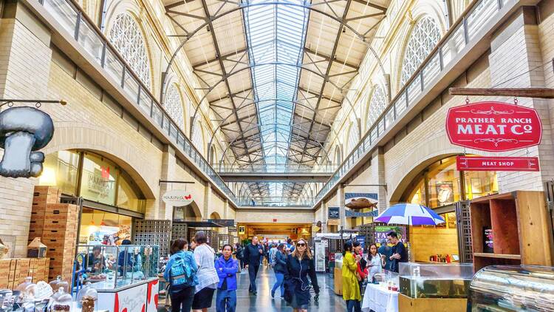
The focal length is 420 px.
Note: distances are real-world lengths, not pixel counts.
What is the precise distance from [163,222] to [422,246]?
9.27 metres

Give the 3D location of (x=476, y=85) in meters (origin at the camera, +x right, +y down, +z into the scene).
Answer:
(4.29, -1.51, 9.02)

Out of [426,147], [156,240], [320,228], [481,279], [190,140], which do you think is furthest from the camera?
[320,228]

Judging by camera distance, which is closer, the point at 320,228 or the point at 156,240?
the point at 156,240

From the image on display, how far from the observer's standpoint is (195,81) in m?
23.6

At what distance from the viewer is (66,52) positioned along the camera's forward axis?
29.1 feet

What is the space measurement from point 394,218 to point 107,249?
261 inches

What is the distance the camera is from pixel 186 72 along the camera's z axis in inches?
845

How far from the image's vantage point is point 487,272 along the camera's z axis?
3.47 m

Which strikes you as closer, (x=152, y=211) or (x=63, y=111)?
(x=63, y=111)

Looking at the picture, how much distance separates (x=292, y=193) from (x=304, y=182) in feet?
83.9

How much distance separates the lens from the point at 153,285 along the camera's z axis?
7.51 meters

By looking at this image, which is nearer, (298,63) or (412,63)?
(412,63)

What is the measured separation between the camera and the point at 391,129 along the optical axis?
14375mm

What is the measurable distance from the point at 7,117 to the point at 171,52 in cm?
1493

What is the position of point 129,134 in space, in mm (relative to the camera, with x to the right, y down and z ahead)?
(-4508, -644, 12859)

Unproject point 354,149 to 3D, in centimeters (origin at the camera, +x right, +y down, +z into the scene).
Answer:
(389, -31, 2100)

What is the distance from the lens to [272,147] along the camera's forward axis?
4488 centimetres

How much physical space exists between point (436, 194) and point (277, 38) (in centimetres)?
1338

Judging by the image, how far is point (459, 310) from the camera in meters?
5.85

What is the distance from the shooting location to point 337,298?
38.0 ft

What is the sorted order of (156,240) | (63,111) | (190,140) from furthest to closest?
(190,140), (156,240), (63,111)

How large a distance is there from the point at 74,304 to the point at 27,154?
1.62m
